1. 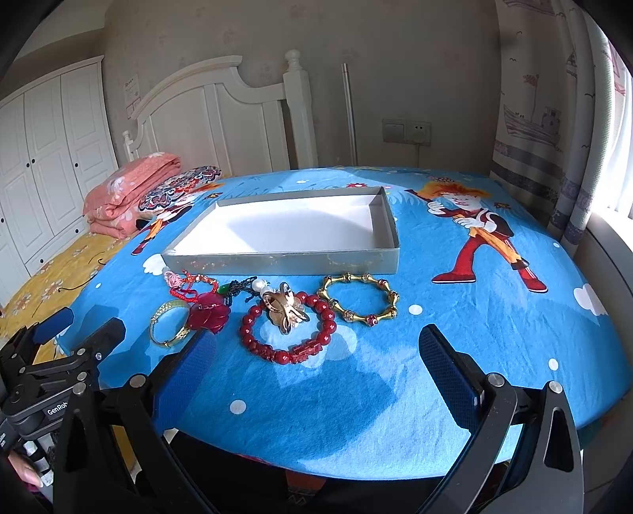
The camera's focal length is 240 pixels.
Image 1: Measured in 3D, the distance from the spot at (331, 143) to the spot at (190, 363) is 95 cm.
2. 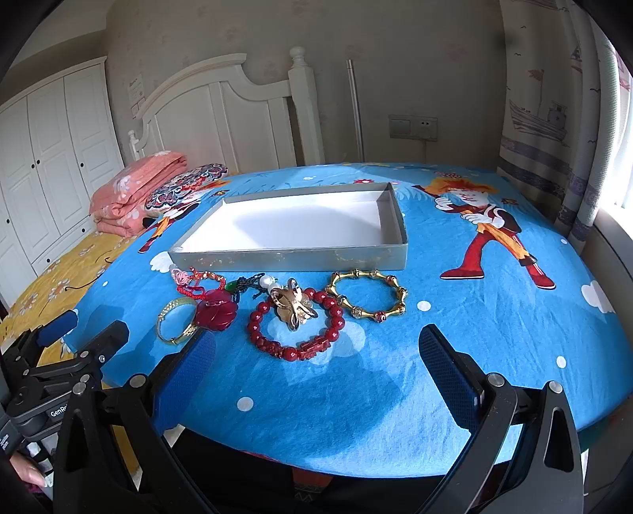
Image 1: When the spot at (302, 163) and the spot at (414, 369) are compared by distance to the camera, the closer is the spot at (414, 369).
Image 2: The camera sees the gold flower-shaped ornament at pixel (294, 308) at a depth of 20 cm.
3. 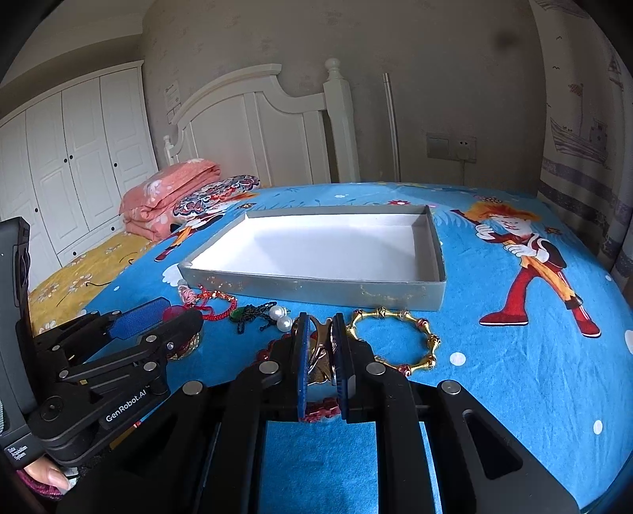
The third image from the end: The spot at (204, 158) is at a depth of 110 cm.
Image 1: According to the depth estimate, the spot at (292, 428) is 13 cm from the camera.
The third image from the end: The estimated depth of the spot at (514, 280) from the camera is 21 cm.
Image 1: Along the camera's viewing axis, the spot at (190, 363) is 8 cm out.
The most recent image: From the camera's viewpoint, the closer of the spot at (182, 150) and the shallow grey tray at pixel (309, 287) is the shallow grey tray at pixel (309, 287).
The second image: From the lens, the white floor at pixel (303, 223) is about 35 cm away.
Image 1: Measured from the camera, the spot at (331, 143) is 88 cm away.
